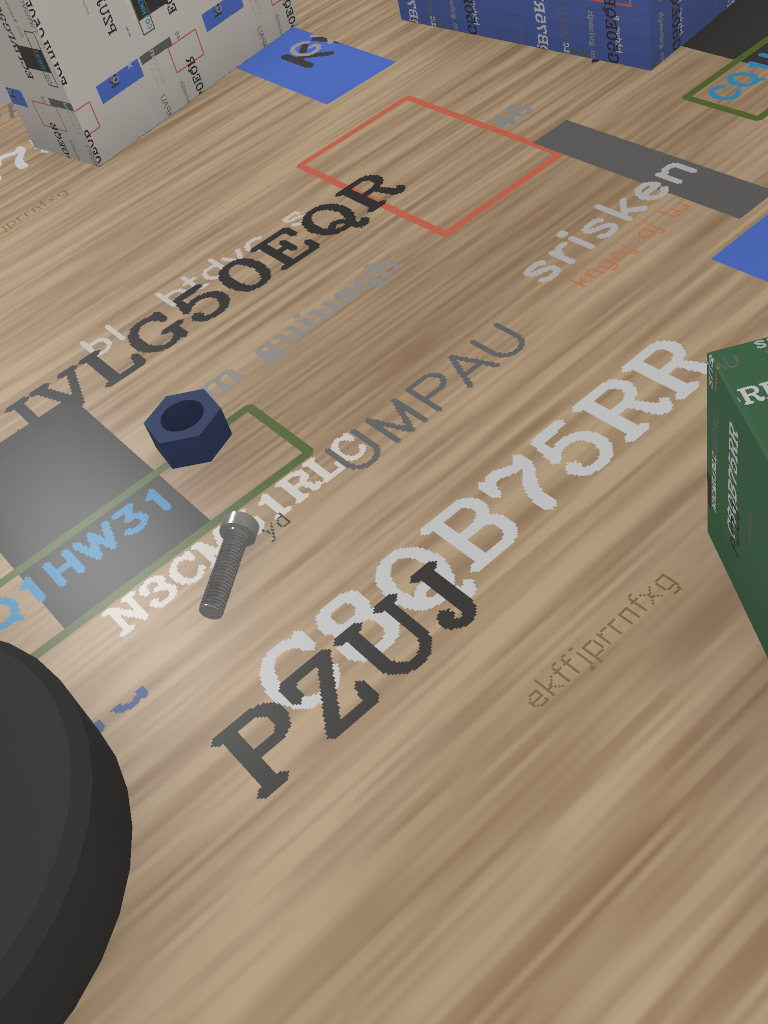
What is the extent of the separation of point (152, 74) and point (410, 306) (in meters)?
0.24

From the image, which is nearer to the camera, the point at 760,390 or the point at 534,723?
the point at 760,390

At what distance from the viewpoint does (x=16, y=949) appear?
0.826 ft

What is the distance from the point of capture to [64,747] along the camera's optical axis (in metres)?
0.29

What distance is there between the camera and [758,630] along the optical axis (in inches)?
11.81

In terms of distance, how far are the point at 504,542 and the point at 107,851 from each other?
0.486 ft

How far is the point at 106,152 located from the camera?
0.57 m

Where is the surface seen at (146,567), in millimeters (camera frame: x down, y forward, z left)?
(19, 372, 80)

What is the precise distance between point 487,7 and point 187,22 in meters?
0.16

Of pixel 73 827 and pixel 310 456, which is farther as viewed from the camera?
pixel 310 456

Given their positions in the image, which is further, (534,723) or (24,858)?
(534,723)

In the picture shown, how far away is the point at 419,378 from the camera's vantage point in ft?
1.34

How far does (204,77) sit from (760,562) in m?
0.45

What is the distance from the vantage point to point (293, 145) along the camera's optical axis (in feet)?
1.79

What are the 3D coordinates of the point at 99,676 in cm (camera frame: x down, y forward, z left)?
(5.2, 34.5, 8.9)

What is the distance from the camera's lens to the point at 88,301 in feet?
1.61

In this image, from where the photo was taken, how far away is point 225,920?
11.10 inches
